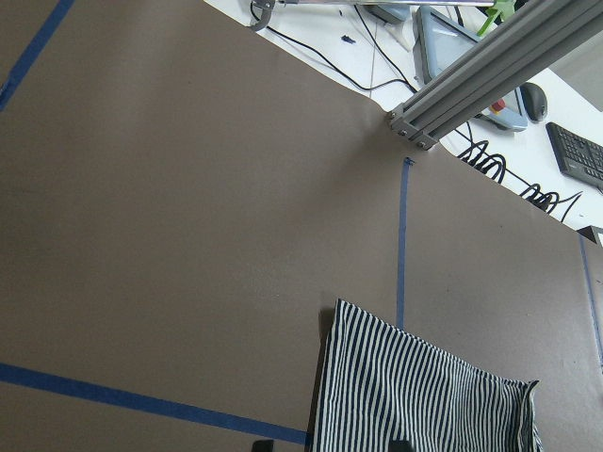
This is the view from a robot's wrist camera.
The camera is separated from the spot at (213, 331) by 13.7 inches.
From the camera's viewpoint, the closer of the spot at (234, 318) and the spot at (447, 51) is the spot at (234, 318).
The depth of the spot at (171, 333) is 13.0 inches.
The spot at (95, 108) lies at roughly 14.3 inches from the camera.
